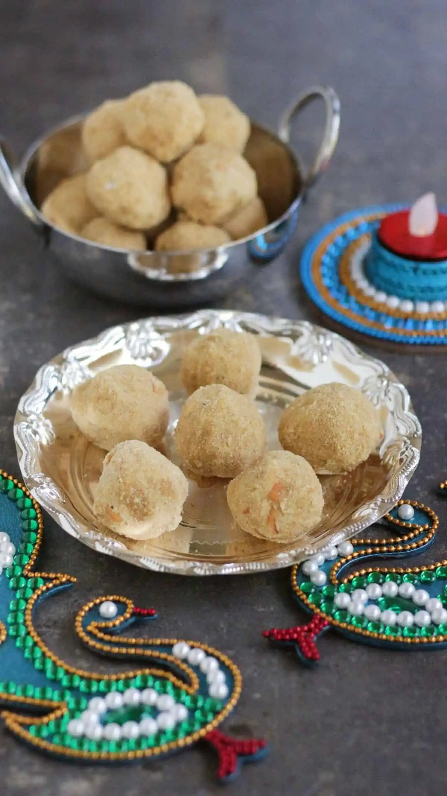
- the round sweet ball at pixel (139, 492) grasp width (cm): 3.9
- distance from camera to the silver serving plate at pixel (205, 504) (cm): 53.6
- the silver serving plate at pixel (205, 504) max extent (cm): 17.6
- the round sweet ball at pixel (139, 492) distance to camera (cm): 49.9
